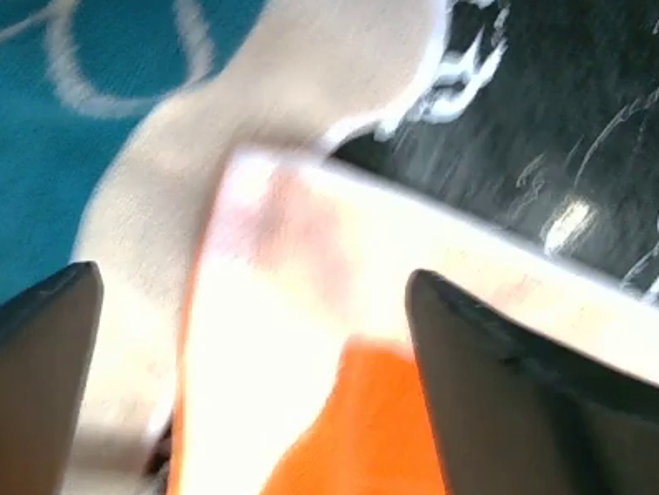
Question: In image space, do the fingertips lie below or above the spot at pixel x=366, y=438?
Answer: above

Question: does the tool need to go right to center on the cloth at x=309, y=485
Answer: yes

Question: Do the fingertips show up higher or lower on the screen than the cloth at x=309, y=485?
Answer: higher

